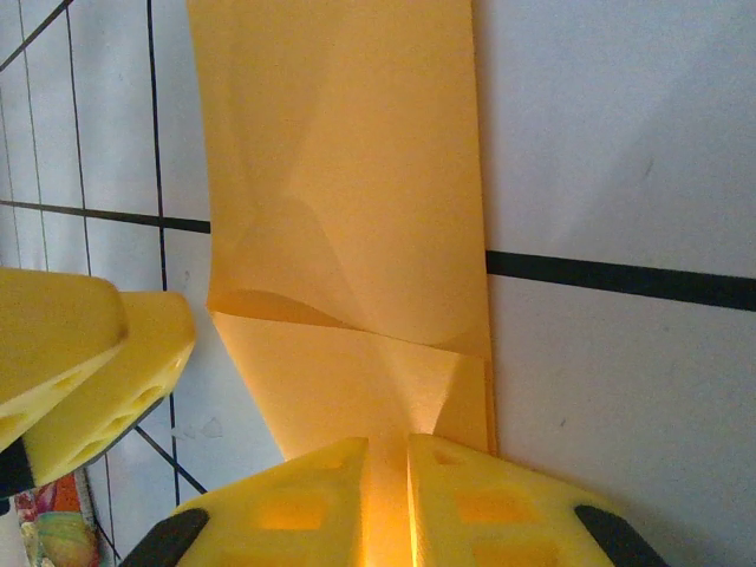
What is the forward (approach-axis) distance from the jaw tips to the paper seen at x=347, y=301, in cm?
2.5 centimeters
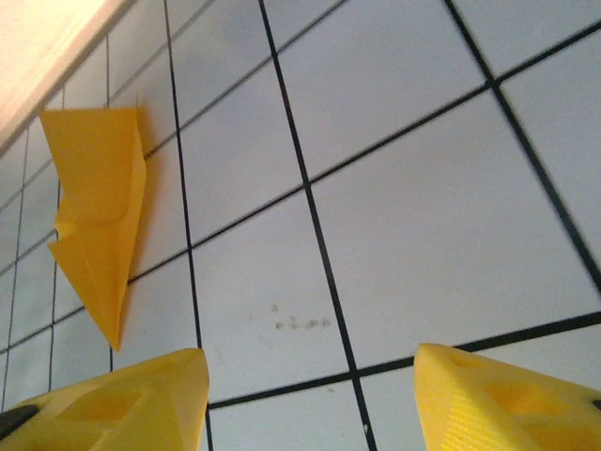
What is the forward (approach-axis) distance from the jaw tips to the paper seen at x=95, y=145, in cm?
24.2 centimeters
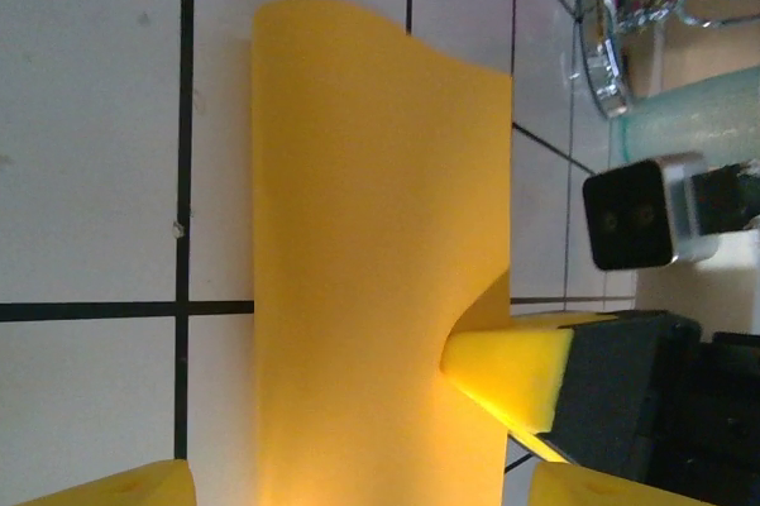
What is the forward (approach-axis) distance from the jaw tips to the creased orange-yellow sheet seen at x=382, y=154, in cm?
8.9 centimeters
